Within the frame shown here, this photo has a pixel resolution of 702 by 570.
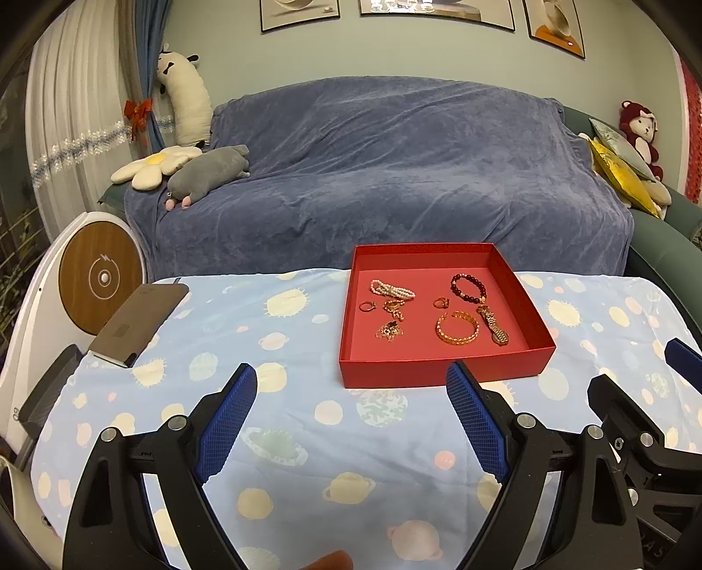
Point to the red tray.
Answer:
[439, 372]

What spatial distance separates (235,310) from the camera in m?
0.407

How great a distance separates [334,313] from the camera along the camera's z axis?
387 mm

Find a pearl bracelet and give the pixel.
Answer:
[392, 289]

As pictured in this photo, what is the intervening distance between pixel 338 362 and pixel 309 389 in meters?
0.049

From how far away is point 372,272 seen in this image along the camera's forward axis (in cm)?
46.3

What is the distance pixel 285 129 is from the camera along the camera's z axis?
47.10 inches

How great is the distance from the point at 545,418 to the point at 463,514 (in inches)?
5.49

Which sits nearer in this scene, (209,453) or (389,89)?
(209,453)

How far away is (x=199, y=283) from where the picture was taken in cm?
48.2

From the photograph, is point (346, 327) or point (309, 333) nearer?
point (346, 327)

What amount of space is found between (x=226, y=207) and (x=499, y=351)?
962 mm

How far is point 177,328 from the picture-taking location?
1.243 ft

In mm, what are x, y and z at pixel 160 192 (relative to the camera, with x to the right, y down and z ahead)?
(-862, -460, 934)

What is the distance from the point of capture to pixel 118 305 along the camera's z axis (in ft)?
2.611

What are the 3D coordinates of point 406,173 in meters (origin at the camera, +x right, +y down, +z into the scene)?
(0.206, -0.460, 0.951)

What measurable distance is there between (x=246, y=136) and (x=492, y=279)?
1430mm

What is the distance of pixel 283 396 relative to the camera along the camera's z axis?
0.922ft

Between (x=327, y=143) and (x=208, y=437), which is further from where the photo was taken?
(x=327, y=143)
